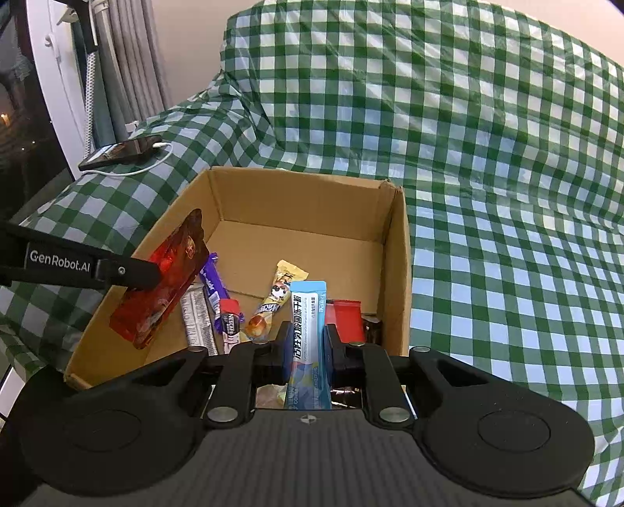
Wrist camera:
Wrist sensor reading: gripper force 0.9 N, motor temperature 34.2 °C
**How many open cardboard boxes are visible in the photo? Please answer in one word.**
One

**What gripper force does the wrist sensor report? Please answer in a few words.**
0.9 N

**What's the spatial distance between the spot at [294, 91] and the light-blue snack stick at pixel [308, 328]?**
around 56.7 cm

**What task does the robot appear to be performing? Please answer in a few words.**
Picking up or placing packaged snacks

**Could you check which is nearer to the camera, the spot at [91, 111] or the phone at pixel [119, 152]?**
the phone at pixel [119, 152]

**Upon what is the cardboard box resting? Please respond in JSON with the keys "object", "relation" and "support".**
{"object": "cardboard box", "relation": "on", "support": "green and white checkered cloth"}

